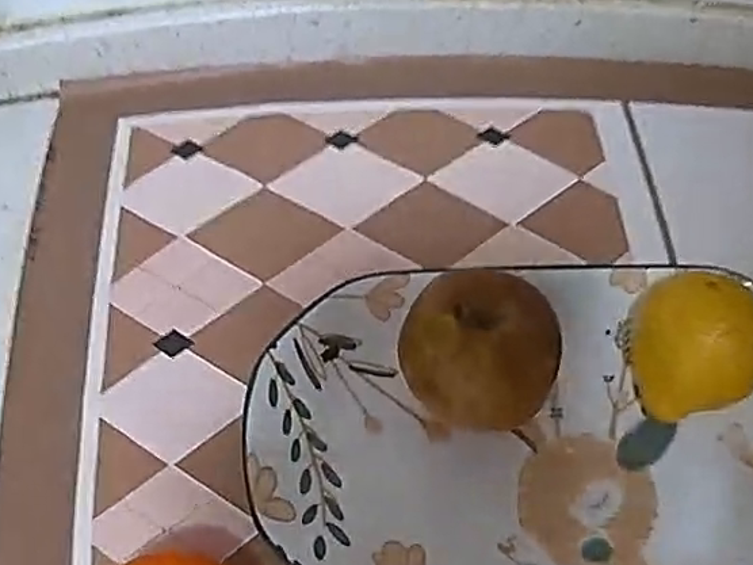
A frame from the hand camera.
Across the image, toward the brown pear at (478, 350), which way does the yellow lemon at (702, 343) need to go? Left or right?
left
Which direction, right or left, gets the oval patterned plate at (740, 516) over to the brown pear at (478, 350)?
left
Based on the image, is the brown pear at (478, 350) less than 1 inch across? True or false?
false
in the picture, is the oval patterned plate at (740, 516) down or up relative to the brown pear at (478, 350)?
down
in the picture, is the oval patterned plate at (740, 516) down or up relative to the yellow lemon at (702, 343)?
down
